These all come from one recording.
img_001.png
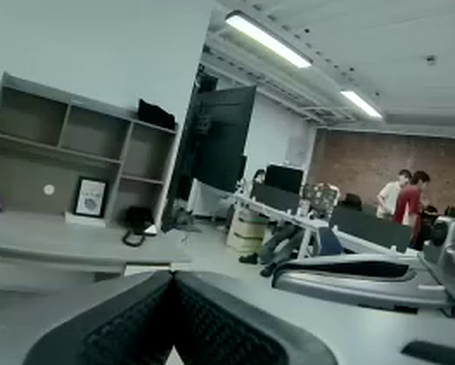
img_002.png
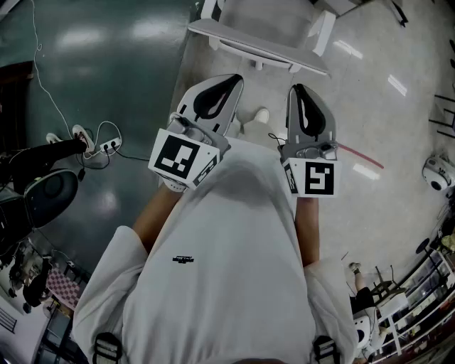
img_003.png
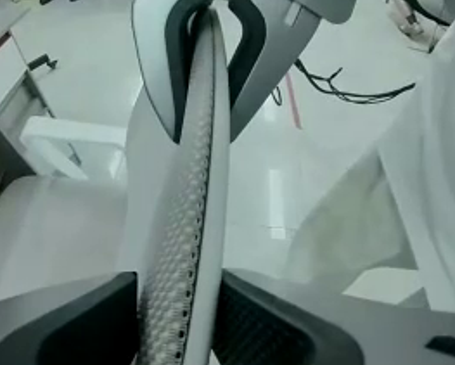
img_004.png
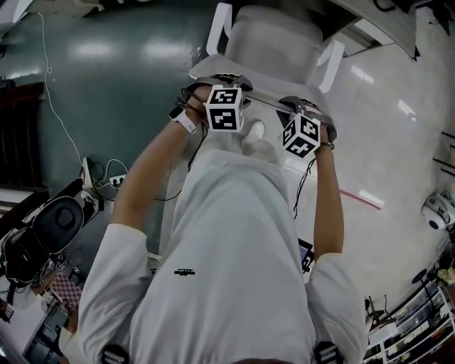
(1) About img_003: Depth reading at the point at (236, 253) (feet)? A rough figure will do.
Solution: approx. 3 ft
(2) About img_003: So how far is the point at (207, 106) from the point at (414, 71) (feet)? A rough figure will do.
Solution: approx. 7 ft
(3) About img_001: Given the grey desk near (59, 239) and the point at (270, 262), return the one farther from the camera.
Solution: the point at (270, 262)
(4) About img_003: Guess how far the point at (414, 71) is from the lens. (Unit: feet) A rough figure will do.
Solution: approx. 6 ft
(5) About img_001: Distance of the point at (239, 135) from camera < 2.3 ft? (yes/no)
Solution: no
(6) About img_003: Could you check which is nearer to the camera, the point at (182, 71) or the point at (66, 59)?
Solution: the point at (182, 71)
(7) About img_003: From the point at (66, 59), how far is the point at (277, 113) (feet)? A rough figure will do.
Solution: approx. 5 ft
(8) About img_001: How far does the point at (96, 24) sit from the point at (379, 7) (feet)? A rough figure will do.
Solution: approx. 8 ft
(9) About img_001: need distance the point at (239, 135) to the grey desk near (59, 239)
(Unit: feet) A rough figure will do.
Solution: approx. 4 ft
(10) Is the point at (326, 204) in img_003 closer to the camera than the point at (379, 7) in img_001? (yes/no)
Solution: yes
